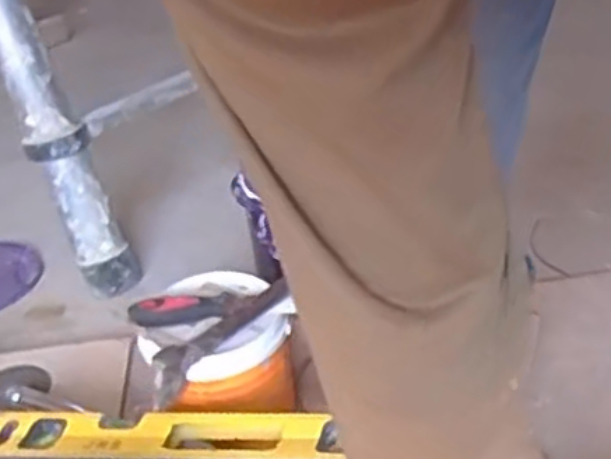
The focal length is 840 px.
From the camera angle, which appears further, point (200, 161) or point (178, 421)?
point (200, 161)

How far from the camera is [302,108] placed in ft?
0.833

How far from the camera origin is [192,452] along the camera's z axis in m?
0.849

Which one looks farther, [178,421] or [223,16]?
[178,421]

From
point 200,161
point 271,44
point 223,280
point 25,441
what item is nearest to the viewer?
point 271,44

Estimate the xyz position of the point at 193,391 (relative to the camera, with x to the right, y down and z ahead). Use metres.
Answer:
(-0.114, 0.172, 0.929)

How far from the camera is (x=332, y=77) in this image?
0.811 ft

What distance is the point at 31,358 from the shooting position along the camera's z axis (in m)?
1.174

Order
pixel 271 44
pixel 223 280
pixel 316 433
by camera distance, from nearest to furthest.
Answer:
pixel 271 44
pixel 316 433
pixel 223 280

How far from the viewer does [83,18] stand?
219.2cm

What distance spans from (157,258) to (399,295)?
1092 mm

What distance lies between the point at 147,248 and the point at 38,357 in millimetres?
250

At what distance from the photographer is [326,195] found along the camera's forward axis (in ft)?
0.956

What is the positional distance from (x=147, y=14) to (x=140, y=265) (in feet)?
3.967

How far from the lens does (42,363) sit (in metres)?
1.158

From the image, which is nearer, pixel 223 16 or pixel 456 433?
pixel 223 16

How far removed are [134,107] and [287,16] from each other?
3.531ft

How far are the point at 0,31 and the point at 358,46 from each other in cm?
98.4

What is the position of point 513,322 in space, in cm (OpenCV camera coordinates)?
(8.4, 3.7, 32.9)

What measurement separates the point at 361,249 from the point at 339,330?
4.4cm

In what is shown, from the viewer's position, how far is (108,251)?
4.151 ft

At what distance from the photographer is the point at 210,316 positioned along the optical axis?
3.088 feet

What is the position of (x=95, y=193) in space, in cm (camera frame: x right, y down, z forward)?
(-28.2, -4.9, 123.8)
